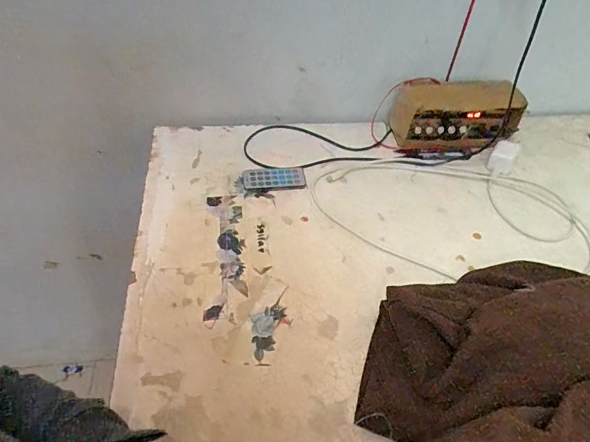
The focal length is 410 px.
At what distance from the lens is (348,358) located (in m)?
0.409

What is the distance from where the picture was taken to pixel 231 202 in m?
0.547

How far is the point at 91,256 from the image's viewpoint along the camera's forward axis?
86.7 centimetres

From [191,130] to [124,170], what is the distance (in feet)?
0.647

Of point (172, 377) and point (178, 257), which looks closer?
point (172, 377)

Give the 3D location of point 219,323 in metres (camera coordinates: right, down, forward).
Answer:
(-0.078, 0.106, 0.429)

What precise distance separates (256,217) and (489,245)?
0.294 meters

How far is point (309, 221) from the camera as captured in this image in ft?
1.741

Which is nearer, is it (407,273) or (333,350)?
(333,350)

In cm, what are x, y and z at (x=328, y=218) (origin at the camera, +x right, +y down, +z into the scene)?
(4.4, -0.4, 53.6)

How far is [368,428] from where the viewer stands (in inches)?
13.95

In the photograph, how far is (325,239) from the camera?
0.511 m

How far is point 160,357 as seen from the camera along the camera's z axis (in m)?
0.402

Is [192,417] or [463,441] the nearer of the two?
[463,441]

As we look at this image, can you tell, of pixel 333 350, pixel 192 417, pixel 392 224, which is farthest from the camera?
pixel 392 224

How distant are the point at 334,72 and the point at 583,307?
0.452m

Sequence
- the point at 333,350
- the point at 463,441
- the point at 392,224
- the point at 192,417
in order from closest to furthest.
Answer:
the point at 463,441 → the point at 192,417 → the point at 333,350 → the point at 392,224

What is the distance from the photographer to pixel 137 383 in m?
0.383

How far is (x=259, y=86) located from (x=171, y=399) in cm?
42.4

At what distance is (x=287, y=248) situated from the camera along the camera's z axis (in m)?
0.499

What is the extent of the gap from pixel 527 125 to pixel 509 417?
53.8 centimetres

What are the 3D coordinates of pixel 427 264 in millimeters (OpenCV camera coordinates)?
(157, 51, 494)

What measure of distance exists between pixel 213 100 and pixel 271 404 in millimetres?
418
